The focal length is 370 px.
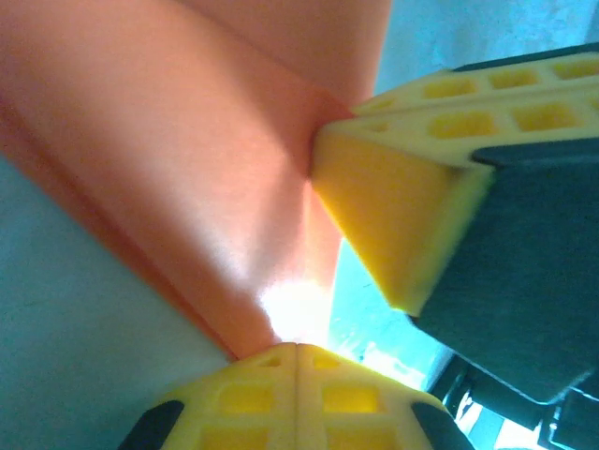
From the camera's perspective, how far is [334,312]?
11.7 centimetres

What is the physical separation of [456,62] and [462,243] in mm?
109

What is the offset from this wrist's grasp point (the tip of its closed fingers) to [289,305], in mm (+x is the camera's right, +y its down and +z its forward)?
(-2, -14, 1)

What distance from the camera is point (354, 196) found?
0.072 m

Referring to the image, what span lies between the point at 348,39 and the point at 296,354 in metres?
0.073

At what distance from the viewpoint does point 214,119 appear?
6.2 centimetres

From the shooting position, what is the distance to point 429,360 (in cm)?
24.4

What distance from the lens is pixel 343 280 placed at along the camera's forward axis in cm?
11.5

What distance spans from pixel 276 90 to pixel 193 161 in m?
0.023

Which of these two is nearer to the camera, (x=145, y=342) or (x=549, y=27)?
(x=145, y=342)

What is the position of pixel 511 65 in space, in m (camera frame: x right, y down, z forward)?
(0.049, -0.036, 0.081)

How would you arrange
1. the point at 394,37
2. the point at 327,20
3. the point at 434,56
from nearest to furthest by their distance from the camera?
the point at 327,20 < the point at 394,37 < the point at 434,56

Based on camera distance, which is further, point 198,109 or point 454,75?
point 454,75

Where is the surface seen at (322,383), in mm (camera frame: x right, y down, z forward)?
(6, 30, 71)

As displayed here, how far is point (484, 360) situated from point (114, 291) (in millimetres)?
68

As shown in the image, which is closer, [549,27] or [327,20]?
[327,20]

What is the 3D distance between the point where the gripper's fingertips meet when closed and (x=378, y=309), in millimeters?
61

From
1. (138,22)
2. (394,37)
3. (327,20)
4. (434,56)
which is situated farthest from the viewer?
(434,56)

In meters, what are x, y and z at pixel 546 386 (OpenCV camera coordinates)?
(0.049, 0.030, 0.070)

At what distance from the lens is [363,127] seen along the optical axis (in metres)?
0.073

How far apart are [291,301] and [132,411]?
0.044 metres

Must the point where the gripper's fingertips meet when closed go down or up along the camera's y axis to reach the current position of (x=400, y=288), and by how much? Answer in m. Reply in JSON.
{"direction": "up", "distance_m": 0.023}

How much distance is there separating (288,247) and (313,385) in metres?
0.031

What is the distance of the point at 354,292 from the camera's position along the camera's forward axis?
0.405 ft

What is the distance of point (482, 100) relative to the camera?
0.069 m

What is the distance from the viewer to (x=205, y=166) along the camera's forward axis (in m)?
0.063

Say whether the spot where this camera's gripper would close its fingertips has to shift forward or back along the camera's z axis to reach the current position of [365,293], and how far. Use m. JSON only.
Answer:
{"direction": "forward", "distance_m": 0.037}
